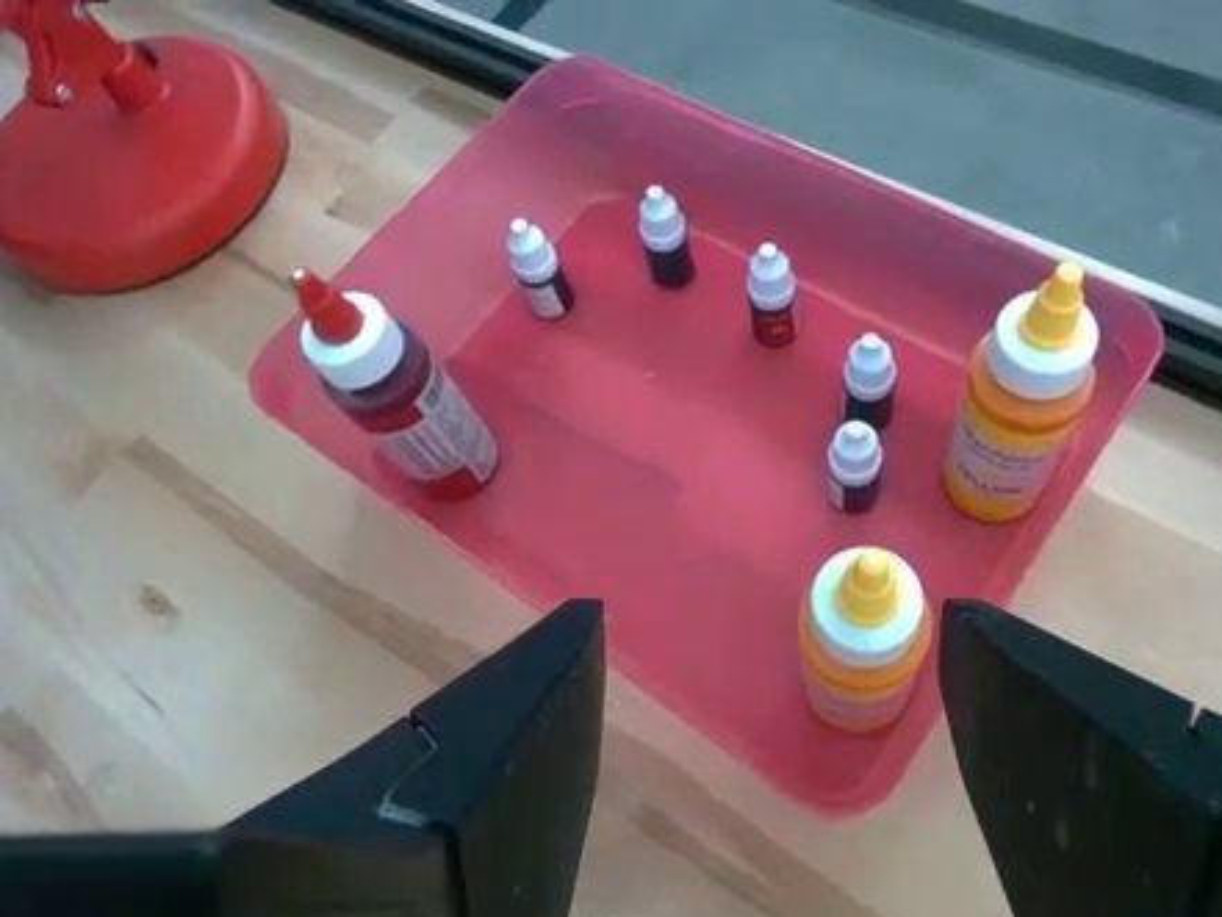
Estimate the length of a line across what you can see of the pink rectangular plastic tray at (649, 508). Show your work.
True span ≈ 26.5 cm
Edges: (407, 205), (1018, 581)
Span in pixels = √((1018 - 407)² + (581 - 205)²) = 717 px
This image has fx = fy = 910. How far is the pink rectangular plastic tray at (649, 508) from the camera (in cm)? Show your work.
Depth = focal length × true span / span in pixels = 910 × 26.5 / 717 = 33.6 cm
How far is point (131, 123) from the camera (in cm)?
43.0
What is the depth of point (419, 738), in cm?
7.1
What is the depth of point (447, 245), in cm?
36.4
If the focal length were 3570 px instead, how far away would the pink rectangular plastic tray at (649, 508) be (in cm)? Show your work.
Depth = focal length × true span / span in pixels = 3570 × 26.5 / 717 = 131.9 cm
